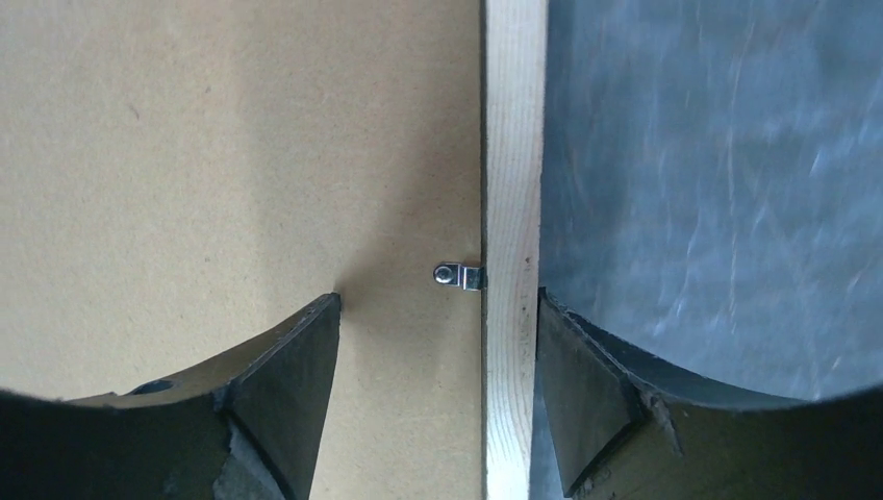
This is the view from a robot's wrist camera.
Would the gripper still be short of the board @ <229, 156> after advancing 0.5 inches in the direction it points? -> Yes.
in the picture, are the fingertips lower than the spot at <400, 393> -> No.
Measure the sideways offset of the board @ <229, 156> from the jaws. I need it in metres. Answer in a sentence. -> The lateral shift required before the jaws line up with the board @ <229, 156> is 0.064 metres to the left.
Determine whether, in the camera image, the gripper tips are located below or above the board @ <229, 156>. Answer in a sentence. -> The gripper tips appear below the board @ <229, 156> in the camera image.
